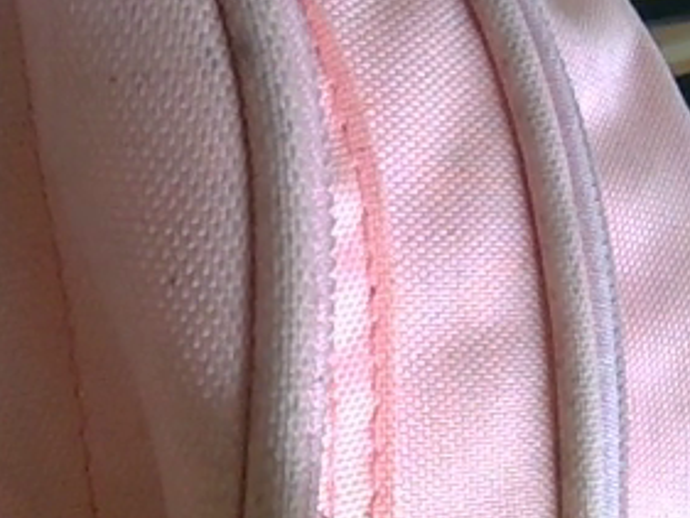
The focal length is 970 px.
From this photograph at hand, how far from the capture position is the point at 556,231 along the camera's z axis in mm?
114

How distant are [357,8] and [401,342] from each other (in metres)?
0.04

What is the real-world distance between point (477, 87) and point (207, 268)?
4.5 centimetres

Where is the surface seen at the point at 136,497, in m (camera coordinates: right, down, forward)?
(-0.020, 0.022, 0.089)

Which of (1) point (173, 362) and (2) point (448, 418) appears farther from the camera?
(2) point (448, 418)

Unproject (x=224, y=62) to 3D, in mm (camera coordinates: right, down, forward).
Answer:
(-10, -16, 80)

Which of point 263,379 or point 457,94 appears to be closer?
point 263,379

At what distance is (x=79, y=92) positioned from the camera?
0.274 ft

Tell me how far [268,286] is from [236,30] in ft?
0.07

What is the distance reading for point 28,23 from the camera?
8.7 cm

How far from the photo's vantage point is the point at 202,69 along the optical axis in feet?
0.26

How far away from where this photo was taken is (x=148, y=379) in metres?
0.08

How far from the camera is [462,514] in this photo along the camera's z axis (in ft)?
0.36

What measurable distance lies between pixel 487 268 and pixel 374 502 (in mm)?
29

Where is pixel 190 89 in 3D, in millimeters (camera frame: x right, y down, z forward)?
(-13, -14, 80)

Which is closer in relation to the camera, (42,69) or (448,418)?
(42,69)

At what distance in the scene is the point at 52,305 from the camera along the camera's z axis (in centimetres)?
9.3

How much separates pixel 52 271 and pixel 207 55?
2.8 centimetres

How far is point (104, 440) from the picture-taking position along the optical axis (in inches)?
3.61

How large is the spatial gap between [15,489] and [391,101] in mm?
56

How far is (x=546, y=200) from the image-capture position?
11.4 centimetres
